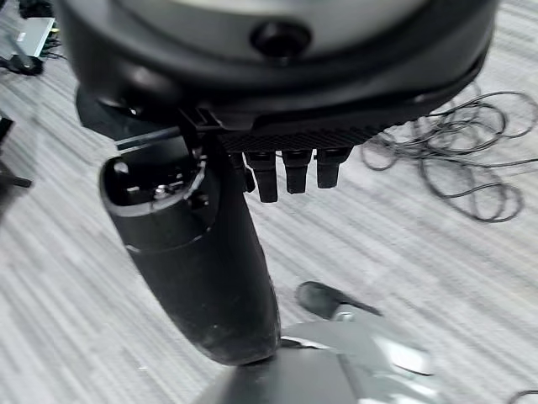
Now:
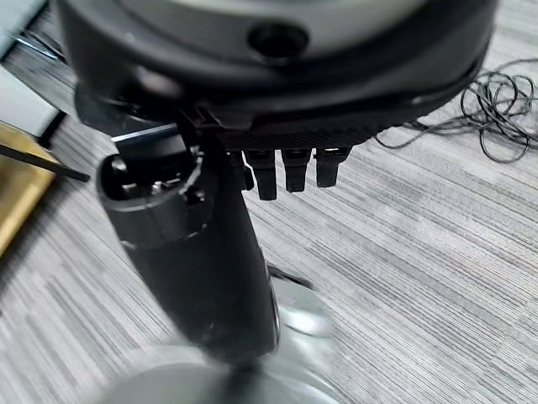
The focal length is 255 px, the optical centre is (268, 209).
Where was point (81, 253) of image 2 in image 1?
[24, 255]
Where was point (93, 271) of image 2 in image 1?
[34, 271]
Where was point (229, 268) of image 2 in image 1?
on the gripper
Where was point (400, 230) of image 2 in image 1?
[287, 233]
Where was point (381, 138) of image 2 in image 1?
hidden
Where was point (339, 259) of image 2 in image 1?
hidden
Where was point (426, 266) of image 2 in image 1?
[304, 265]
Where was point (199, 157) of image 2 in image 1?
on the gripper
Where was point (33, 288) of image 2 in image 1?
out of view
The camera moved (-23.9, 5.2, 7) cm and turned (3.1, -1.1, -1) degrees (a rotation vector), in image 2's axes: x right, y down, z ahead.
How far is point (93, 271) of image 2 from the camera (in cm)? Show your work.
Same point in image 1: (34, 271)
Lens distortion: small
Corrected for the turn = (34, 271) rotated by (-3.1, 1.1, 1) degrees = (38, 281)
Shift in x = 38 - 93 = -55 px
Pixels from centre = 38 - 268 = -230 px
Depth = (focal length × move right - pixels from centre × move ahead) / shift = (255 × (-23.9) - (-230) × 7) / (-55) = (-6094.5 - (-1610)) / (-55) = -4484.5 / (-55) = 81.5 cm
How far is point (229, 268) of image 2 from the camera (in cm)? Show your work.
Same point in image 1: it moves with the camera, so can't triangulate
Depth by eye ≈ 8.1 cm
